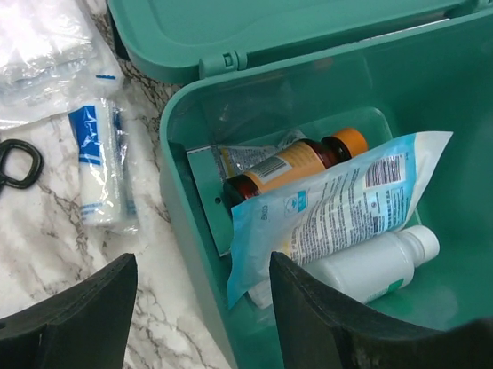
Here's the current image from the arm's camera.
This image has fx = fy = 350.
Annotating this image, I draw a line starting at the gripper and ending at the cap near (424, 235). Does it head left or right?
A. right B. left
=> A
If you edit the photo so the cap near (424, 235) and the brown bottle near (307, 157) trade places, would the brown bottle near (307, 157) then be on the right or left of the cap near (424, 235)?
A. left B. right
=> B
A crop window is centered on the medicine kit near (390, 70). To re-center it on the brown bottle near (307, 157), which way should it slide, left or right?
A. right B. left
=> B
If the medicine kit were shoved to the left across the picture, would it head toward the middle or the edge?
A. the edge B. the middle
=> B
